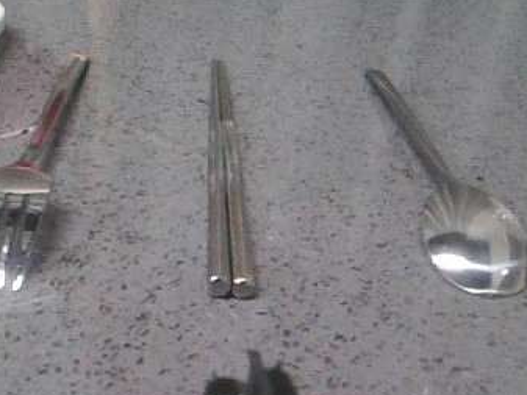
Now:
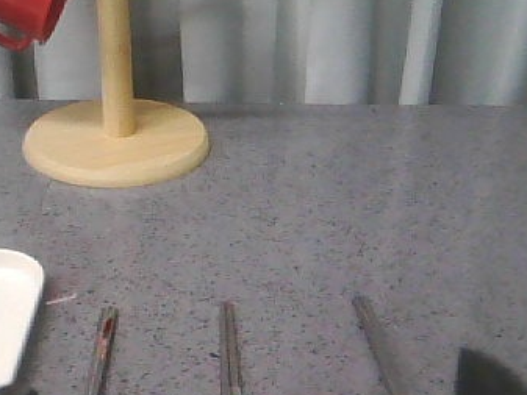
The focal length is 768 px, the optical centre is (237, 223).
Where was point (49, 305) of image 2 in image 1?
[9, 47]
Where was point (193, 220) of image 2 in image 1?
[182, 3]
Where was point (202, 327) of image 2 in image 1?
[189, 79]
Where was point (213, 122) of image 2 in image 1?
out of view
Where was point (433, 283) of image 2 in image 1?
[456, 68]
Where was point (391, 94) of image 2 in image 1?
out of view
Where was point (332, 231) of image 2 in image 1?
[340, 23]
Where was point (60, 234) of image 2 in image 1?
out of view
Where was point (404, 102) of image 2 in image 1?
out of view
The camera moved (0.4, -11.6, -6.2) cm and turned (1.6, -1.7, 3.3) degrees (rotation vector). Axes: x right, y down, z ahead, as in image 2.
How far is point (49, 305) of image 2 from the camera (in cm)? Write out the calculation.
In image 1: (9, 47)
Lens distortion: small
Without the rotation = (9, 47) rotated by (-1.6, 1.7, -3.3) degrees = (26, 83)
Shift in y = 83 − 305 = -222 px
Pixels from centre = 83 − 223 = -140 px
Depth = (focal length × move down − pixels from centre × move ahead) / shift = (768 × (-11.6) − (-140) × (-6.2)) / (-222) = (-8908.8 − 868) / (-222) = -9776.8 / (-222) = 44.0 cm
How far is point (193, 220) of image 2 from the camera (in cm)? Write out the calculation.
In image 1: (182, 3)
Lens distortion: small
Without the rotation = (182, 3) rotated by (-1.6, 1.7, -3.3) degrees = (193, 29)
Shift in y = 29 − 220 = -191 px
Pixels from centre = 29 − 223 = -194 px
Depth = (focal length × move down − pixels from centre × move ahead) / shift = (768 × (-11.6) − (-194) × (-6.2)) / (-191) = (-8908.8 − 1202.8) / (-191) = -10111.6 / (-191) = 52.9 cm
